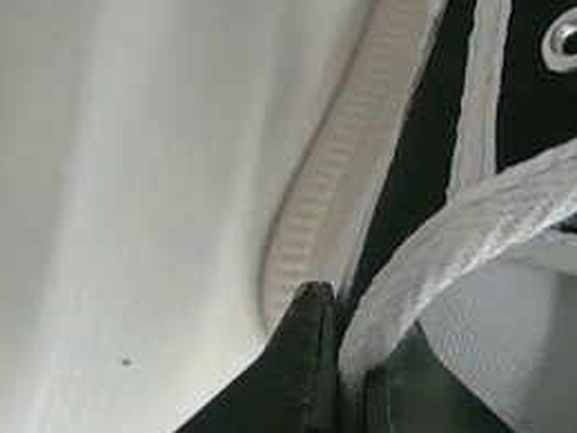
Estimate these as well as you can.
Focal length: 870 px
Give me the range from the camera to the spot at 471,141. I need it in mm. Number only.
108
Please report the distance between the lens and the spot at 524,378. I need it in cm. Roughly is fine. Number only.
12
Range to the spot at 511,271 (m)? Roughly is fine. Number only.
0.12
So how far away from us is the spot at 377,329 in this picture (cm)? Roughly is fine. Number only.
10
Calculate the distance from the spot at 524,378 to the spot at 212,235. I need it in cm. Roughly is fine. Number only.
16
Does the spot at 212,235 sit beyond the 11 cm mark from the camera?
yep
